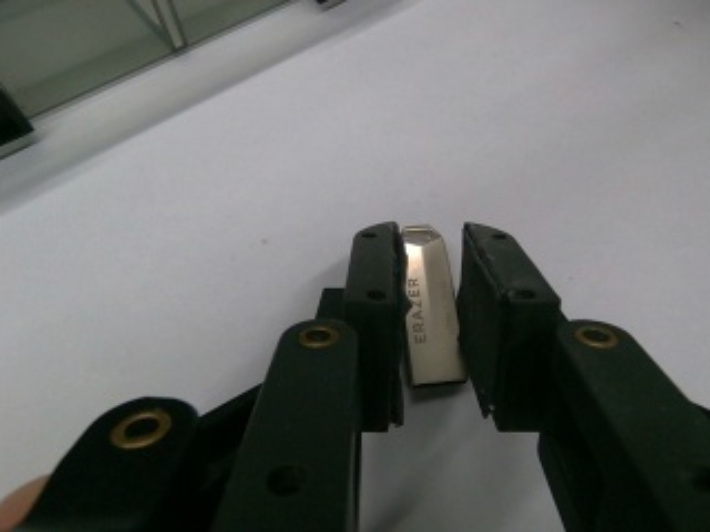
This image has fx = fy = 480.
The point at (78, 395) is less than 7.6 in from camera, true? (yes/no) yes
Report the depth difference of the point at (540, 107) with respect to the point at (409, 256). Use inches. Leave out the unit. 1.6
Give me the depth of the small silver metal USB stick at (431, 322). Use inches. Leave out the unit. 3.7
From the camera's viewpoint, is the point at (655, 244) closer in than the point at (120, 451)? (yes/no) no
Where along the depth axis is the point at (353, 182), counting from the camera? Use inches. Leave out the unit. 5.1
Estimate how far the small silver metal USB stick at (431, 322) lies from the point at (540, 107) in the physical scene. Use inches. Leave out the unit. 3.4
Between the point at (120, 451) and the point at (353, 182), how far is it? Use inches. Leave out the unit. 3.5
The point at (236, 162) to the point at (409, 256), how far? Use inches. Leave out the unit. 2.4
